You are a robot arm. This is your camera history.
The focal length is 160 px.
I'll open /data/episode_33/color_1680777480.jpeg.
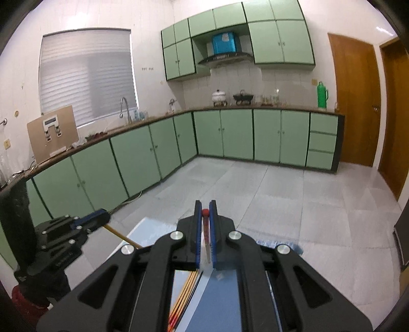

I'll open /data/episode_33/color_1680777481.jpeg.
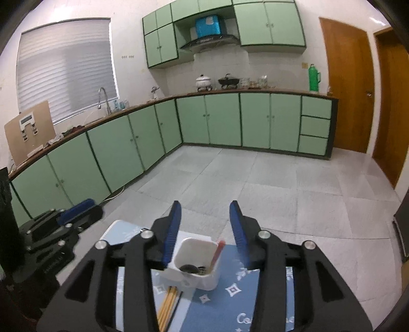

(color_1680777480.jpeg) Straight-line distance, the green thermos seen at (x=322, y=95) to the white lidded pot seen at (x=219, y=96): 146 cm.
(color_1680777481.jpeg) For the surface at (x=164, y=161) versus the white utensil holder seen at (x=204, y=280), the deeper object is the surface at (x=164, y=161).
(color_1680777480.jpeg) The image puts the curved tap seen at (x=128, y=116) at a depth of 180 cm.
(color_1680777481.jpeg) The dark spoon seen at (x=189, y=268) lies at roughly 21 cm from the camera.
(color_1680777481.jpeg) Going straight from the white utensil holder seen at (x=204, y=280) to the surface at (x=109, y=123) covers 152 cm.
